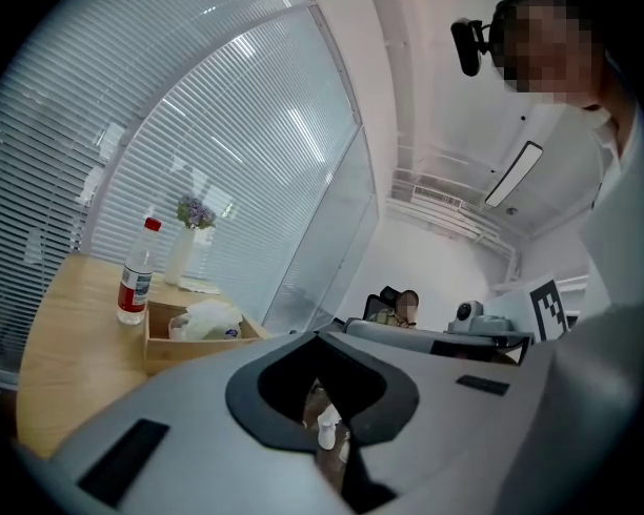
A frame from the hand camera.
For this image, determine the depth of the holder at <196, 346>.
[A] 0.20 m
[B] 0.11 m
[A] 0.20 m
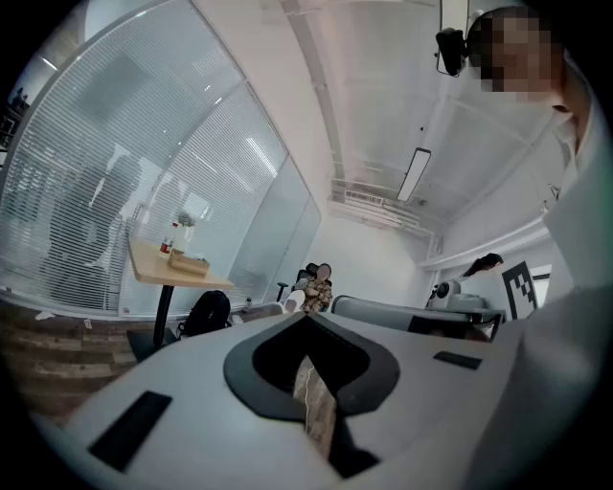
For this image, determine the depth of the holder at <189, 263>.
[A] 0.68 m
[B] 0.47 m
[A] 0.68 m
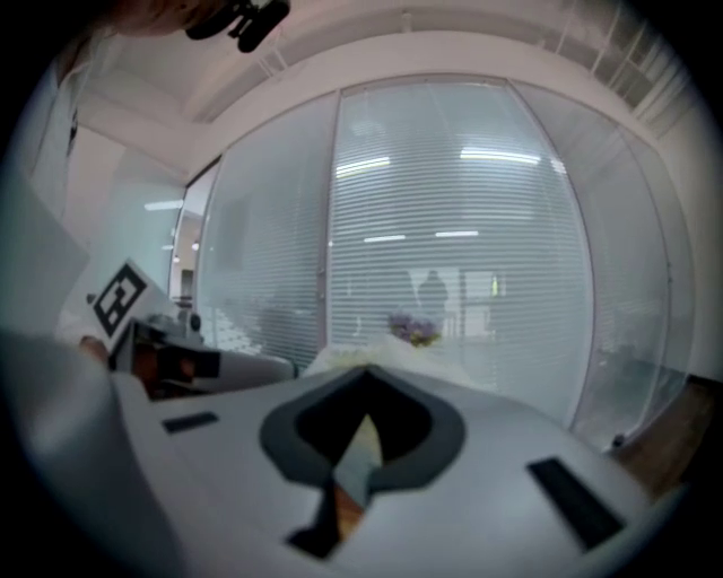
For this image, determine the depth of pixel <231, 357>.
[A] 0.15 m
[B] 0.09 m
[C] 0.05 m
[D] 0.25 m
[B] 0.09 m
